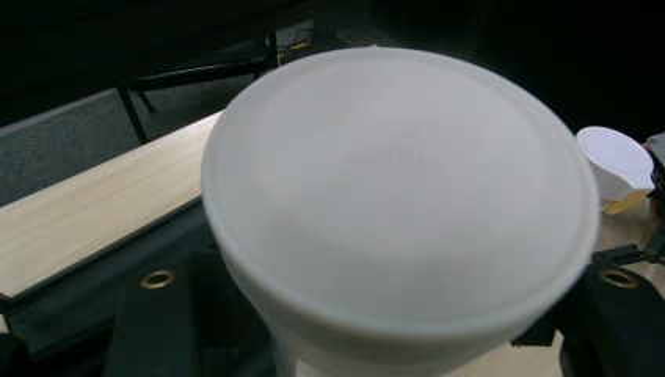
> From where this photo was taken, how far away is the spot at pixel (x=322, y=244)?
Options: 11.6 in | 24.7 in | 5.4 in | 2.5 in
2.5 in
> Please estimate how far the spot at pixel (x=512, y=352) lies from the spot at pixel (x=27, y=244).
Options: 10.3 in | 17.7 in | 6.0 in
17.7 in
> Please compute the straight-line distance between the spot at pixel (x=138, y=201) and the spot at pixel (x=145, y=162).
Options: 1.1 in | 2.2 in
2.2 in
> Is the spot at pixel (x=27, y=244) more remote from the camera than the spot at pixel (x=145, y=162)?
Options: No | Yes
No
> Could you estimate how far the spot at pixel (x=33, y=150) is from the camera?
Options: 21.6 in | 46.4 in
46.4 in
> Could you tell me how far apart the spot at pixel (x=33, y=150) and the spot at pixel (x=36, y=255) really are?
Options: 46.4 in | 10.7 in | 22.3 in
46.4 in
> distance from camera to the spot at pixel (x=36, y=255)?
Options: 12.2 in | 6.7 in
12.2 in
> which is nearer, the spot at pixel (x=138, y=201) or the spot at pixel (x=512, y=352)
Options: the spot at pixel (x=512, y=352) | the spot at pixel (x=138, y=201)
the spot at pixel (x=512, y=352)
